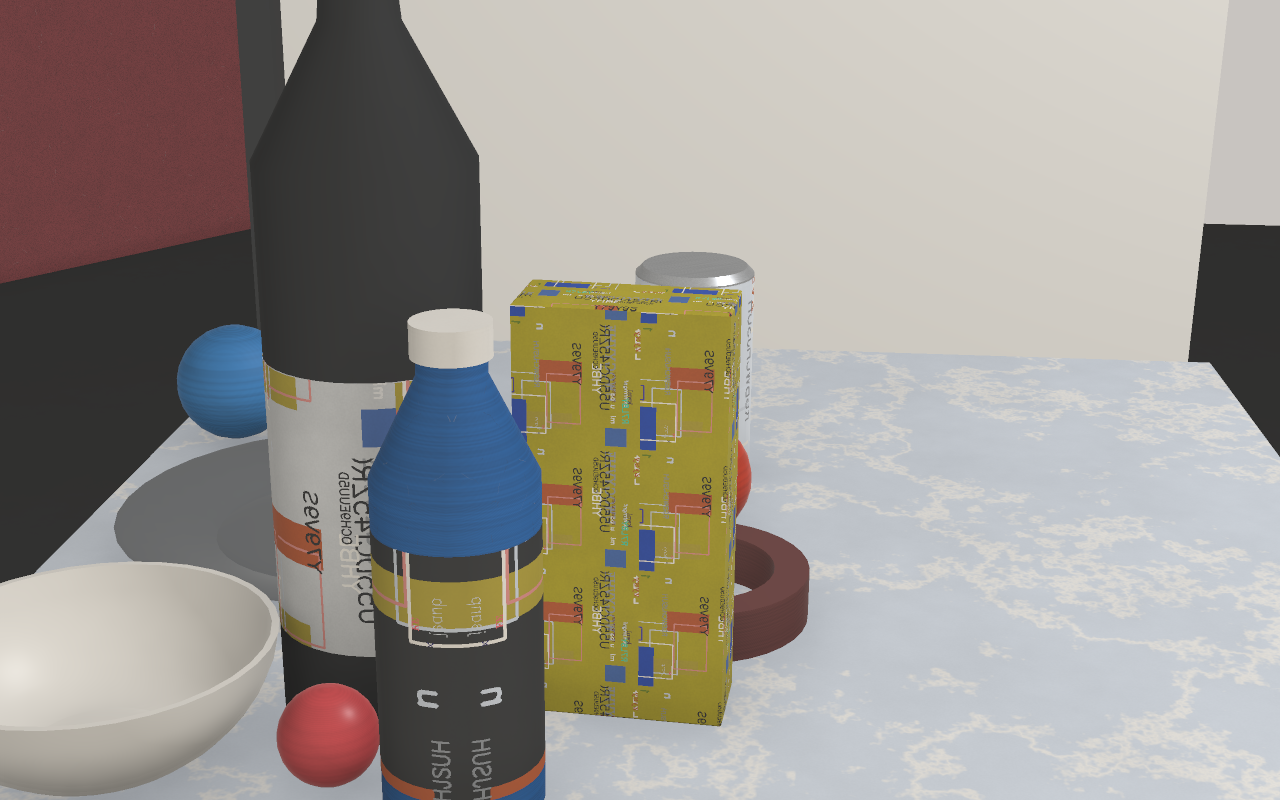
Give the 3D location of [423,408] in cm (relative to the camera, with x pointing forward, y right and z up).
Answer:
(60.8, -7.6, -0.3)

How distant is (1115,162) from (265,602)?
794 mm

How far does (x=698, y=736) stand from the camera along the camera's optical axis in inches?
28.24

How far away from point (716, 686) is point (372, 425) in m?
0.180

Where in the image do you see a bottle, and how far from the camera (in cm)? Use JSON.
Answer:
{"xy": [457, 579], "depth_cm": 61.1}

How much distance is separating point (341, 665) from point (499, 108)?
26.93 inches

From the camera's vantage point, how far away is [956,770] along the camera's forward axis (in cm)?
69.3

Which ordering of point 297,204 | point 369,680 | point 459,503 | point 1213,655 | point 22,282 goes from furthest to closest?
1. point 22,282
2. point 1213,655
3. point 369,680
4. point 297,204
5. point 459,503

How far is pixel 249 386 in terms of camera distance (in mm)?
1013

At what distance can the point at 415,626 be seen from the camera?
2.032 ft

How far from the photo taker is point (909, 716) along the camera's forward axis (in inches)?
28.90

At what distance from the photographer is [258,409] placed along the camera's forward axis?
1.020 m

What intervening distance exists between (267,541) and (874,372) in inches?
18.14

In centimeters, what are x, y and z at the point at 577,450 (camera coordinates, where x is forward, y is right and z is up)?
(69.5, -2.5, -2.0)

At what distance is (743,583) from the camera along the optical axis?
0.855 meters

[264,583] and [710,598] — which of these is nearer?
[710,598]

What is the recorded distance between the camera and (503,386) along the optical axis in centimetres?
114.5

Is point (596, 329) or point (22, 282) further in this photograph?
point (22, 282)
